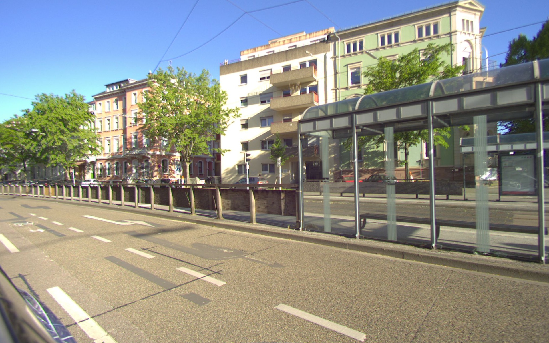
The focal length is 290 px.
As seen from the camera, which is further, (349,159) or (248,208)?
(349,159)

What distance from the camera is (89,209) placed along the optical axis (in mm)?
12990

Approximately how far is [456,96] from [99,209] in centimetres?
1407

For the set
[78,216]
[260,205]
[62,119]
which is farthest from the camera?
[62,119]

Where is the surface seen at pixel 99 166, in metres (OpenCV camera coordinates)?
(-30.03, -0.70, 50.28)

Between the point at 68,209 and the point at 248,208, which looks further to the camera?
the point at 68,209

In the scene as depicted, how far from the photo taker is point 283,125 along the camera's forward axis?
103 ft

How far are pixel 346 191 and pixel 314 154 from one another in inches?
495

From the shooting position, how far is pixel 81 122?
43383 millimetres

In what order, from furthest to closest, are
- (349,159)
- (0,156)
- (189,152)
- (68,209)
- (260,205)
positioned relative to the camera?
(0,156)
(189,152)
(349,159)
(68,209)
(260,205)

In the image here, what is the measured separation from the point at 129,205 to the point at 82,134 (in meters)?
37.5

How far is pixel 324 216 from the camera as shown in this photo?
8856 millimetres

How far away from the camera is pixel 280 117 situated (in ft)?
109

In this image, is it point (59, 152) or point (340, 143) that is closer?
point (340, 143)

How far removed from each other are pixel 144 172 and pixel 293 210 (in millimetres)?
41647

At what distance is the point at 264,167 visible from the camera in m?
34.7

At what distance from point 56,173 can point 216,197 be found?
6250 centimetres

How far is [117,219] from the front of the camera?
9454mm

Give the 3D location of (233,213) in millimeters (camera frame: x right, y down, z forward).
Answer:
(-1207, 1381, 9449)

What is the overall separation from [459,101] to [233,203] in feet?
19.4

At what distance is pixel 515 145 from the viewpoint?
1195cm

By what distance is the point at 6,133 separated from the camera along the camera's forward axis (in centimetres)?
5584

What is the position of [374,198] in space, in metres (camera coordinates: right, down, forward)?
(5.63, 1.47, 15.40)
